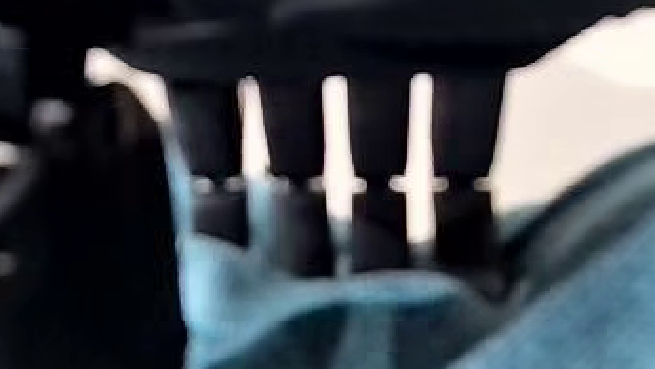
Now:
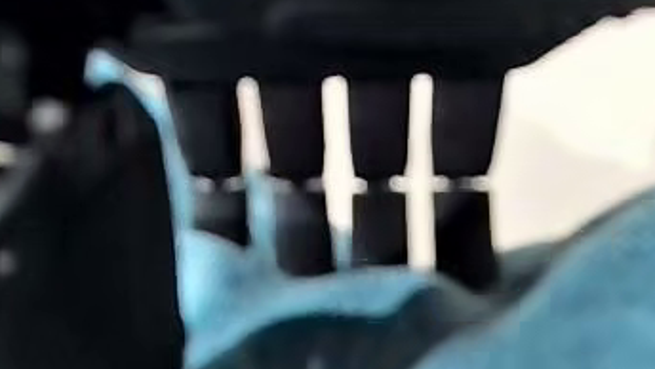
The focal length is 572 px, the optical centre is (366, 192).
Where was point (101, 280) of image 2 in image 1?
on the gripper
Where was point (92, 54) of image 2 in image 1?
on the gripper
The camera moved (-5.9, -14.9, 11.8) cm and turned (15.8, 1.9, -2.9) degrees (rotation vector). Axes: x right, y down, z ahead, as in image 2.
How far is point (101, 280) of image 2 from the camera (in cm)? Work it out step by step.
Match in image 1: it moves with the camera, so can't triangulate
Depth by eye ≈ 6.8 cm
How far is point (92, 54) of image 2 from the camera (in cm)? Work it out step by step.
Match in image 1: it moves with the camera, so can't triangulate
Depth by eye ≈ 6.6 cm
